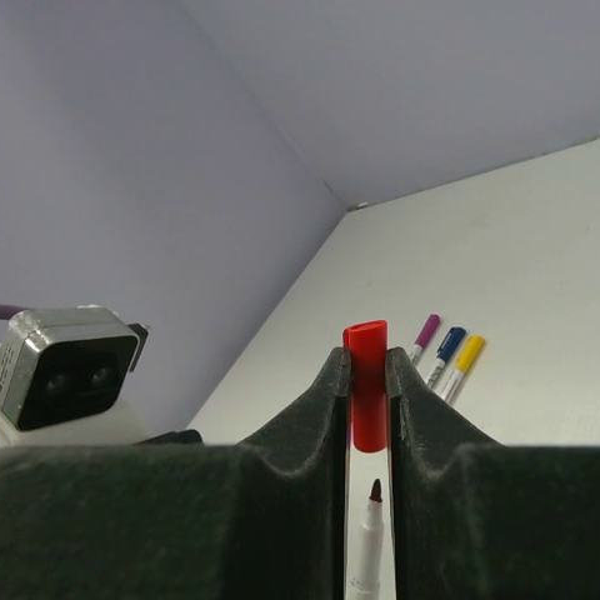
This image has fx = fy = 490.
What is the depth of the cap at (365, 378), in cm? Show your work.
Actual size ≈ 4.0 cm
Edge pixels: (365, 323), (365, 453)
Size in pixels = 453 − 323 = 130 px
Distance from the camera = focal length × actual size / size in pixels = 490 × 4.0 / 130 = 15.1 cm
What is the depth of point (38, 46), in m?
0.68
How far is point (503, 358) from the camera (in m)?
0.44
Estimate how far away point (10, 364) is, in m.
0.18
